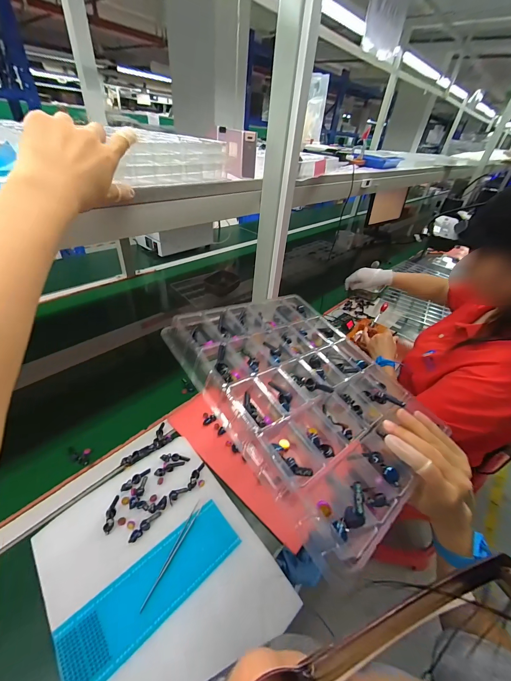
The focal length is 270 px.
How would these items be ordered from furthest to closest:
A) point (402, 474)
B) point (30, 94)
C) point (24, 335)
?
1. point (30, 94)
2. point (402, 474)
3. point (24, 335)

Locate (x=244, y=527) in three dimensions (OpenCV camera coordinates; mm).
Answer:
(-18, 306, 443)

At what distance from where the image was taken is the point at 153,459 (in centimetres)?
52.3

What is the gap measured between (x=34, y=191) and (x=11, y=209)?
0.026 m

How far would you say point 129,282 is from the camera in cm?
116.9

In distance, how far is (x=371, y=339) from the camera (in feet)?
2.554

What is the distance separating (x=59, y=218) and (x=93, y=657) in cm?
50.0

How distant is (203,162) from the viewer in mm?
393

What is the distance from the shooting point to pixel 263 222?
1.688 feet

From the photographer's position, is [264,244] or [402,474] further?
[264,244]

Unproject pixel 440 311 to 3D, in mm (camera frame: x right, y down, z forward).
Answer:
(737, -117, 1075)

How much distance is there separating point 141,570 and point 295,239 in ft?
4.671

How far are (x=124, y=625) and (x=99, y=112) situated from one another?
1.202 m

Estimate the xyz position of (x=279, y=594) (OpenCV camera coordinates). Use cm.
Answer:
(3.4, 35.9, 38.2)

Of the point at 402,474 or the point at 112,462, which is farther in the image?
the point at 112,462

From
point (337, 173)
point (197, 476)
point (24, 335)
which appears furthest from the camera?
point (337, 173)

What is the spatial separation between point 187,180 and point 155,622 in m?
0.608

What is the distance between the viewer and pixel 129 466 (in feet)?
1.685

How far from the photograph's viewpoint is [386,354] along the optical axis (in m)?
0.741

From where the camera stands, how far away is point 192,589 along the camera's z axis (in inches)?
15.37

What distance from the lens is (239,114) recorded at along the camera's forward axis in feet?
4.476

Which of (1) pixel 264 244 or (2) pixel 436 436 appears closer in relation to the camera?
(2) pixel 436 436

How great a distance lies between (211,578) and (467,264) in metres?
0.780
